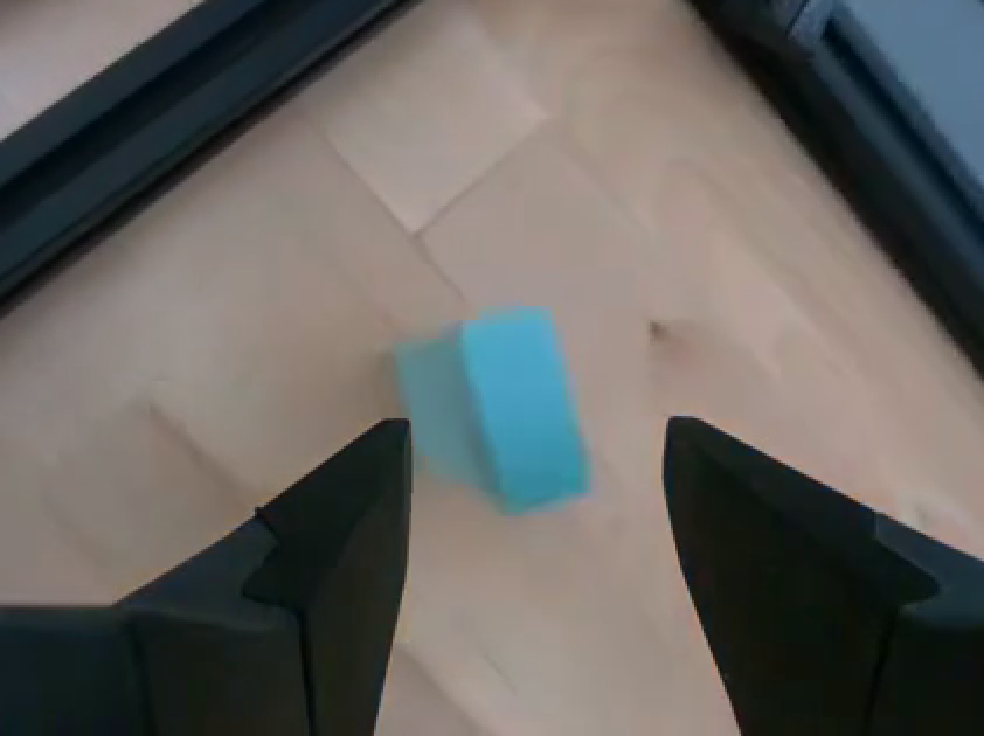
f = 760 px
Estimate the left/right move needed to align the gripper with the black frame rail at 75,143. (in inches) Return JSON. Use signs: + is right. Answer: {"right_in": -3.1}
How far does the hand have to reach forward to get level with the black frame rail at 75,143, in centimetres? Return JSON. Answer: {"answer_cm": 3.9}
